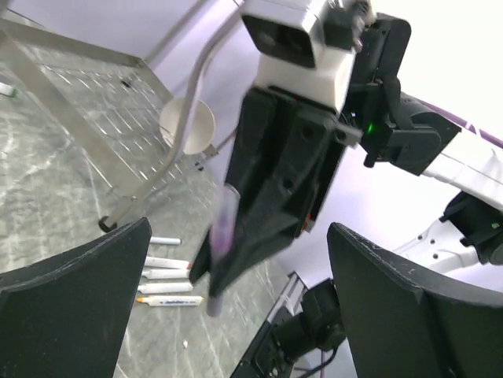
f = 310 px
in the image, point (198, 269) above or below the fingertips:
below
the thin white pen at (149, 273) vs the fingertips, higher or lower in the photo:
lower
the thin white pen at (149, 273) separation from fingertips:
30 cm
